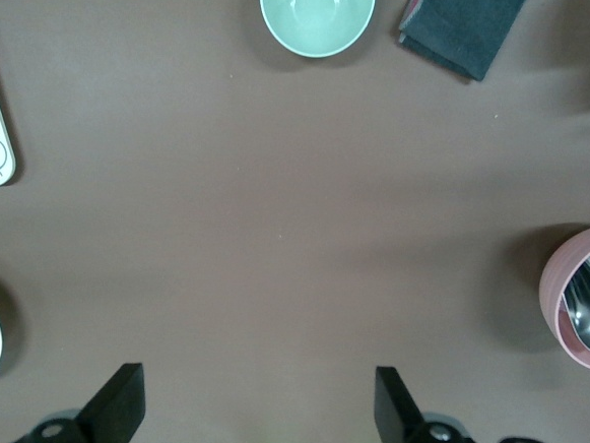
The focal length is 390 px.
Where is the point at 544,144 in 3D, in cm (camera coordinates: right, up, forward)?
(32.1, 9.8, 50.9)

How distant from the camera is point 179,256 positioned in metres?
0.54

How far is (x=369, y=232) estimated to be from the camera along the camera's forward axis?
0.54 metres

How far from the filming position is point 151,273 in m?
0.55

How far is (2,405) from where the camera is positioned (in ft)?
1.99

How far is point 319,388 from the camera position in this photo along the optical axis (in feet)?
1.98

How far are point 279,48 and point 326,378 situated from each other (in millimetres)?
471

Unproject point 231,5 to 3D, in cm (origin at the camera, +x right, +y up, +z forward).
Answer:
(-7.5, 25.1, 46.0)

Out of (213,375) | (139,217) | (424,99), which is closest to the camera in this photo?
(424,99)

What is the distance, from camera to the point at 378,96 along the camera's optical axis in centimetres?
49.0

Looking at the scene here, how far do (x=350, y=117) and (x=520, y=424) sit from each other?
1.841 ft

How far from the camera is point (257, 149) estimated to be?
0.51 m

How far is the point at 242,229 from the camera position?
533 millimetres

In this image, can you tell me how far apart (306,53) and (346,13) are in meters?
0.07

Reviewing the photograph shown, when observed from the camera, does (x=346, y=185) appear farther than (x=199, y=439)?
No

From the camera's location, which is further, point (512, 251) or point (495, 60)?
point (512, 251)

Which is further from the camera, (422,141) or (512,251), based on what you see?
(512,251)

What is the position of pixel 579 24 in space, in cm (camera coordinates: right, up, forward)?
(33.5, 23.1, 47.1)

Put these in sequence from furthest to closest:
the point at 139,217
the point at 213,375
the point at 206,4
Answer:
the point at 213,375 → the point at 139,217 → the point at 206,4

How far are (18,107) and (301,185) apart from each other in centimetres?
36.8

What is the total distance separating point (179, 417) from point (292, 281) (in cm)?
29.9

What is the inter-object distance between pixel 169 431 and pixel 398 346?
393mm

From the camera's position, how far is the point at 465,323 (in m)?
0.58
